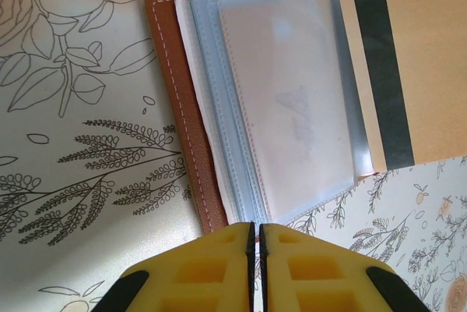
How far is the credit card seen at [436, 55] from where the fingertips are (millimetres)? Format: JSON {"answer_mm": 107}
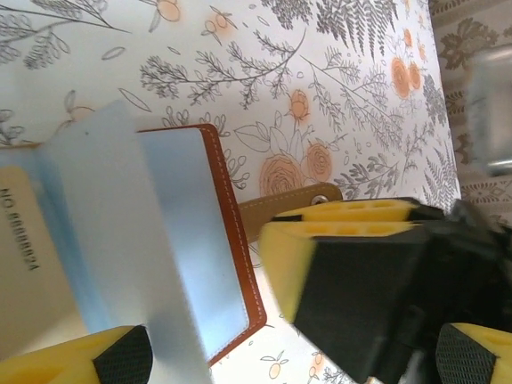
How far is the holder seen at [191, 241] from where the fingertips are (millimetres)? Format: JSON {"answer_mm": 69}
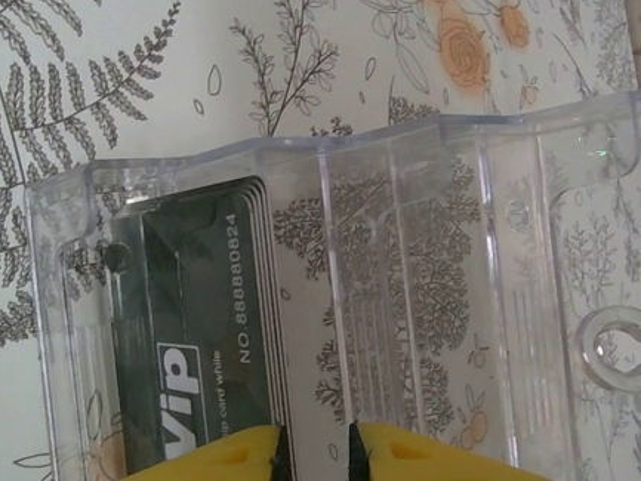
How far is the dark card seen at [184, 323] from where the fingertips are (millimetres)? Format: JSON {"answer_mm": 39}
